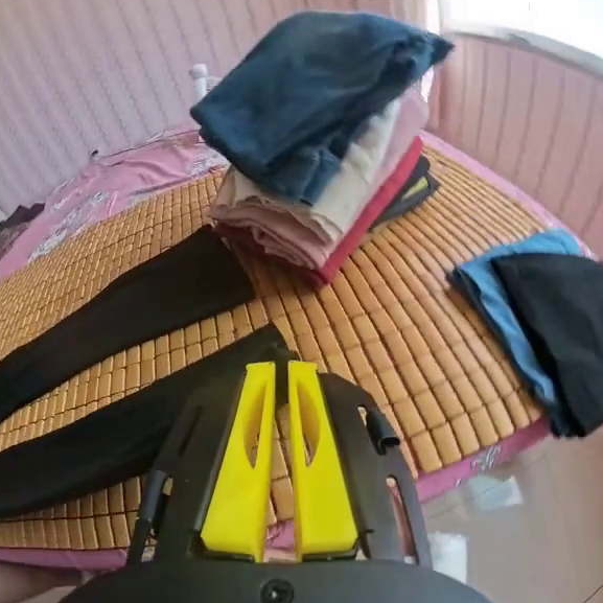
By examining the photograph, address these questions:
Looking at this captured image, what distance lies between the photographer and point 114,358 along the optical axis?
0.399 meters

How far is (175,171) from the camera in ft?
3.058

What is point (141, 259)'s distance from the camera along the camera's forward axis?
1.895 ft

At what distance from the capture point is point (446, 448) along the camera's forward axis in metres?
0.258

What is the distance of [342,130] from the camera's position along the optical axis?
324 millimetres

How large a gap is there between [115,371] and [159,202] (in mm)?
570

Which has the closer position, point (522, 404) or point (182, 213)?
point (522, 404)

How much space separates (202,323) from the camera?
0.420 metres

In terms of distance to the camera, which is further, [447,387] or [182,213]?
[182,213]

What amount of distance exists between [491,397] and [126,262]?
2.300 feet

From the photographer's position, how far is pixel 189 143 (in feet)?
3.776

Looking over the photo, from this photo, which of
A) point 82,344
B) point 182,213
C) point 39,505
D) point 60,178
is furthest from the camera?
point 60,178

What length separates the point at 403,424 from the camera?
0.924 feet

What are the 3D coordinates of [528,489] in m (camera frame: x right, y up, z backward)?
(0.704, -0.510, -0.602)

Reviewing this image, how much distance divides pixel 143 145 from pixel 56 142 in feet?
2.353

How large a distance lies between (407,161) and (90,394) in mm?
624

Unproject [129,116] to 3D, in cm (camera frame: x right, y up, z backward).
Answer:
(-102.8, 122.2, -148.8)

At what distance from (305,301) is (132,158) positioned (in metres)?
1.402

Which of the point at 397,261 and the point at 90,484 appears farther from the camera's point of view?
the point at 397,261

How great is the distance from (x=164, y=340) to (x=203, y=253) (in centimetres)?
19.0

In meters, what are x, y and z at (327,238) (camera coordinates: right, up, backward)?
(0.032, 0.077, -0.357)

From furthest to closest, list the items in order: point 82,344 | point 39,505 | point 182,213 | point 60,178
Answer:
point 60,178, point 182,213, point 82,344, point 39,505

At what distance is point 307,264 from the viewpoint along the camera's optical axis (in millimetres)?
376
